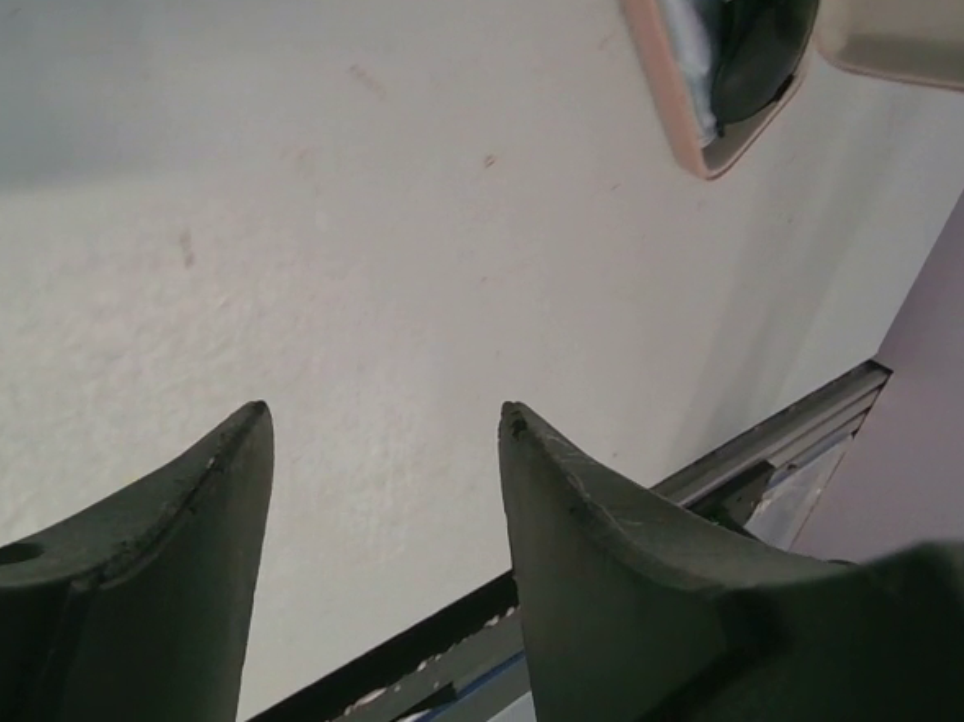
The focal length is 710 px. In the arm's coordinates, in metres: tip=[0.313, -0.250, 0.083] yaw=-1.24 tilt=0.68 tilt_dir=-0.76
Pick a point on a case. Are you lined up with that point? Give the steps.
Case: at (930, 10)
Spot straight below the gripper: (234, 278)
Error right in the picture: about 0.245 m
Error up in the picture: about 0.055 m
Picture right, in the arm's axes = (cos(yaw), sin(yaw)) = (cos(-1.24), sin(-1.24)) = (0.325, -0.946)
Picture up, in the arm's axes = (-sin(yaw), cos(yaw)) = (0.946, 0.325)
Move = error right * picture right + error up * picture up = 0.245 * (0.325, -0.946) + 0.055 * (0.946, 0.325) = (0.132, -0.214) m
Goal = tip + move = (0.313, -0.250) + (0.132, -0.214) = (0.445, -0.464) m
Length of the move = sqrt(0.132^2 + (-0.214)^2) = 0.251 m
Lined up (within 0.02 m)? 0.251 >= 0.02, so no
